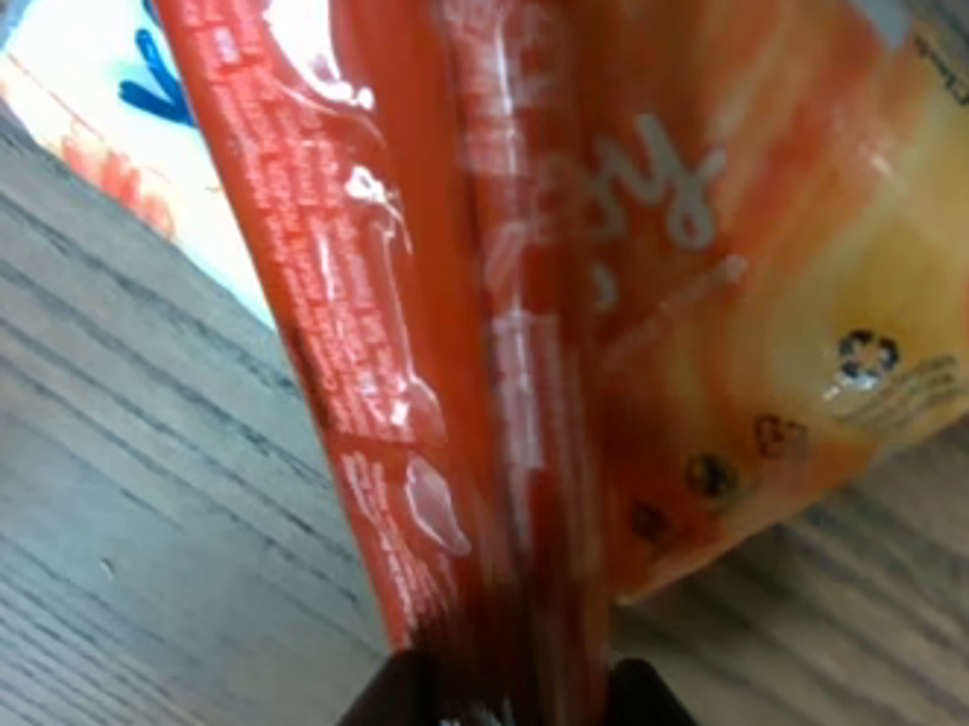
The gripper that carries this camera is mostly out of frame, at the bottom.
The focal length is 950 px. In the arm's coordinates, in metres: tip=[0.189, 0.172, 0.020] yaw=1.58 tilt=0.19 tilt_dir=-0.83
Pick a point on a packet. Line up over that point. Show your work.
Packet: at (847, 276)
Where the gripper would land: (529, 704)
Error right in the image ≈ 0.022 m
Error up in the image ≈ 0.048 m
Image right, in the arm's axes = (cos(yaw), sin(yaw)) = (cos(1.58), sin(1.58)) = (-0.009, 1.000)
Image up, in the arm's axes = (-sin(yaw), cos(yaw)) = (-1.000, -0.009)
Move = error right · image right + error up · image up = 0.022 · (-0.009, 1.000) + 0.048 · (-1.000, -0.009) = (-0.048, 0.022) m
Target = tip + move = (0.189, 0.172) + (-0.048, 0.022) = (0.141, 0.194) m
Distance to move = √((-0.048)² + 0.022²) = 0.053 m
Lined up to begin with (within 0.02 m)? 0.053 ≥ 0.02, so no
